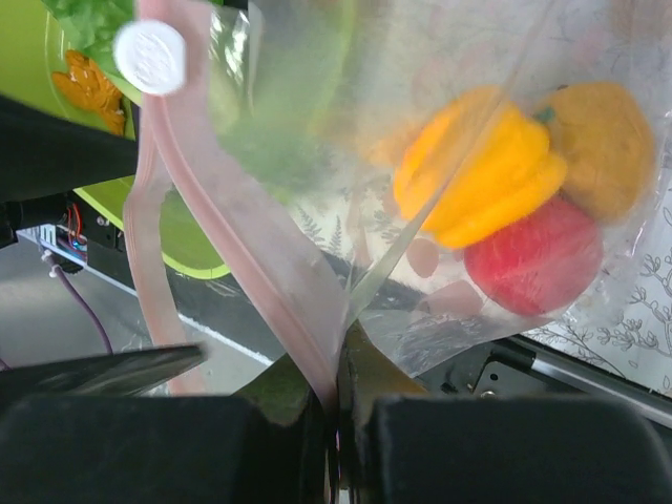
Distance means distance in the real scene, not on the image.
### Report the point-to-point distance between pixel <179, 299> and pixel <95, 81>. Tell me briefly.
Pixel <179, 299> and pixel <95, 81> sit about 9.3 inches from each other.

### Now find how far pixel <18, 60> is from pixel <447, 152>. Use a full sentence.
The vector from pixel <447, 152> to pixel <18, 60> has a length of 17.5 inches.

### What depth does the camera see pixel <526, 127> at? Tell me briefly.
The camera sees pixel <526, 127> at a depth of 9.1 inches.

